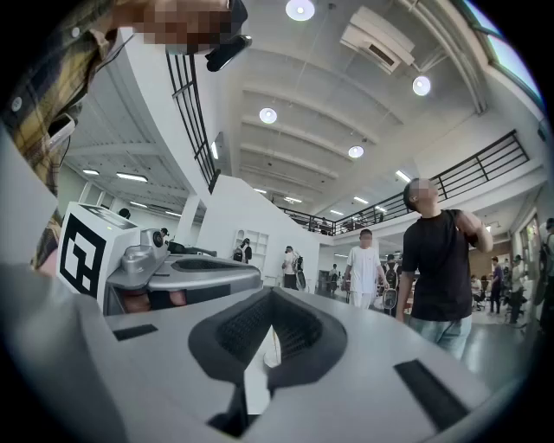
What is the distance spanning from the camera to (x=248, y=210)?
12.563ft

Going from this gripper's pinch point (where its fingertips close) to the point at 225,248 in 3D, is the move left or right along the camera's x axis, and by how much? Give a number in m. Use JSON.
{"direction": "left", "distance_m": 1.305}

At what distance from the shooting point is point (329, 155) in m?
4.99

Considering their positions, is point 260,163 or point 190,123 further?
point 260,163

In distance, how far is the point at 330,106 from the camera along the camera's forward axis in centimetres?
311.2

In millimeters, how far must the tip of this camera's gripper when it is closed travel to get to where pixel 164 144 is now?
2275

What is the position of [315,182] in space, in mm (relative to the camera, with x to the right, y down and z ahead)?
(2240, -2228, 6730)

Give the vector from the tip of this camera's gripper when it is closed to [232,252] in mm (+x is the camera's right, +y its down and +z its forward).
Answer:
(-1118, 707, 3296)

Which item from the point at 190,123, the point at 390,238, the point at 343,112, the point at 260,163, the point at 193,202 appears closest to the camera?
the point at 190,123

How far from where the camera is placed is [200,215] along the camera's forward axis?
470.8 centimetres

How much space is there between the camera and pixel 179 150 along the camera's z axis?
1.69m

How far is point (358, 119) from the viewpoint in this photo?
3205 millimetres

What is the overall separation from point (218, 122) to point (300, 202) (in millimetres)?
6490

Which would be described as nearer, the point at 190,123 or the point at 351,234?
the point at 190,123

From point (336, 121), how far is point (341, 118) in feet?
0.99

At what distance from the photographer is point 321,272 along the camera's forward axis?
596.3cm

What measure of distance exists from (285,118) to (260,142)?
1533 mm

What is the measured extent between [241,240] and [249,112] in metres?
4.45

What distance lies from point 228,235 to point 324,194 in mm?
5909

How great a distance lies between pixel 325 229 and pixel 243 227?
4271mm

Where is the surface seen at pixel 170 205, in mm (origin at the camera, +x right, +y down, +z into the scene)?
(-3999, -724, 4292)

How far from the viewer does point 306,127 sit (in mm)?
4067

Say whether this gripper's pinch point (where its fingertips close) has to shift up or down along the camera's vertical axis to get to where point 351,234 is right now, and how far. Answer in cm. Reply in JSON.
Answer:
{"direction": "down", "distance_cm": 36.2}

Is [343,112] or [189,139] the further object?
[343,112]

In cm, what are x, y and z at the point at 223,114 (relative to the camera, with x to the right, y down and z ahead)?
(-149.3, -325.4, 307.6)

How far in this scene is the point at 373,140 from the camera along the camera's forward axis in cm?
358.7

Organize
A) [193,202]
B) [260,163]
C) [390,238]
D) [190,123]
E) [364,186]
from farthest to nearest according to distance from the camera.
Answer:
[260,163], [364,186], [390,238], [193,202], [190,123]
